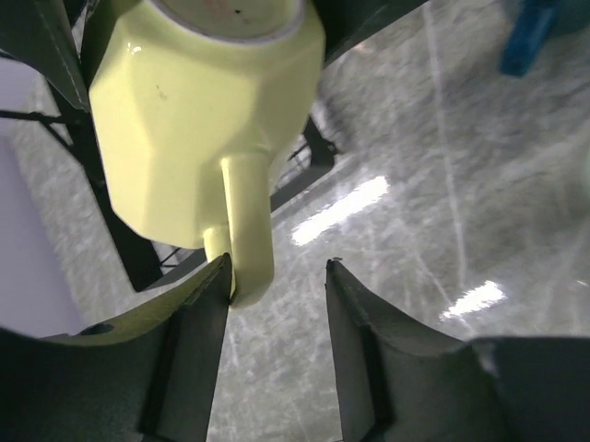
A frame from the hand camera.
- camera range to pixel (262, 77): 9.4cm
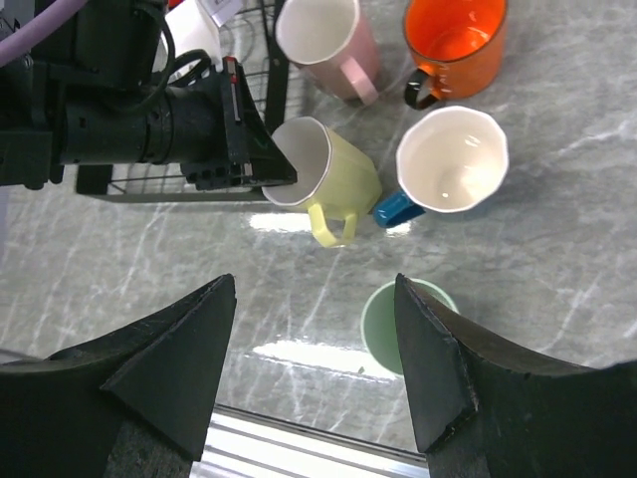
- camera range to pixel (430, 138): 31.7cm
